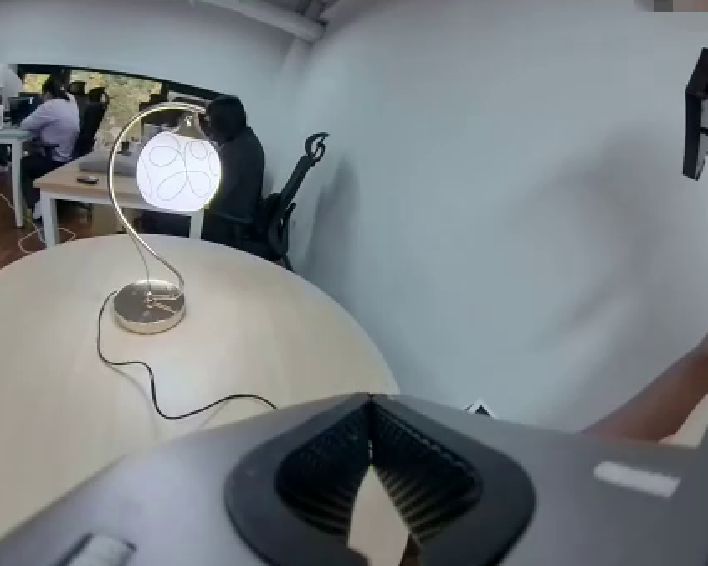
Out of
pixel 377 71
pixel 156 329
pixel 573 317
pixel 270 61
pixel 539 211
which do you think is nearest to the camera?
pixel 156 329

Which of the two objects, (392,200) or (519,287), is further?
(392,200)

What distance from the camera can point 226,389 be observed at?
39.0cm

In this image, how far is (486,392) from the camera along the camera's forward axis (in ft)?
2.16

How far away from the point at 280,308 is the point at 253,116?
11.493ft

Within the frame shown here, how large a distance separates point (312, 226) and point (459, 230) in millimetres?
1171

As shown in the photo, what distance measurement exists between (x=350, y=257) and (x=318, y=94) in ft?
5.53

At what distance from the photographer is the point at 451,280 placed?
2.598 ft

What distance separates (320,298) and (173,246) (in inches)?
18.26

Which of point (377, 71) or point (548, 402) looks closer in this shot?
point (548, 402)

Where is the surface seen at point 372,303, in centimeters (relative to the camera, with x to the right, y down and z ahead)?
(8.2, 9.5, 112.6)

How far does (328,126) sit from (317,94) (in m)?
0.64

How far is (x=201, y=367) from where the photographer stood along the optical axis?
402 millimetres

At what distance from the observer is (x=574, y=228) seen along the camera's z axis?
48.5cm

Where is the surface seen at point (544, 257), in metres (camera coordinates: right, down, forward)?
(0.489, -0.064, 0.550)

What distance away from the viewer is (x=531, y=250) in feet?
1.90

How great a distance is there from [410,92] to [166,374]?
1.34 m

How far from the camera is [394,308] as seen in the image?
101.1 cm

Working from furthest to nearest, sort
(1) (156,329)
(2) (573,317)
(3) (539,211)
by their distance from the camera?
(3) (539,211) > (2) (573,317) > (1) (156,329)

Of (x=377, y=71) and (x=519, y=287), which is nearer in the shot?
(x=519, y=287)

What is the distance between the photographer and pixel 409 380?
3.000ft

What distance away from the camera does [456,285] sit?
775 millimetres

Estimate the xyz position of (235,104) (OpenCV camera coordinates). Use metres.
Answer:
(-0.613, -0.902, 1.056)
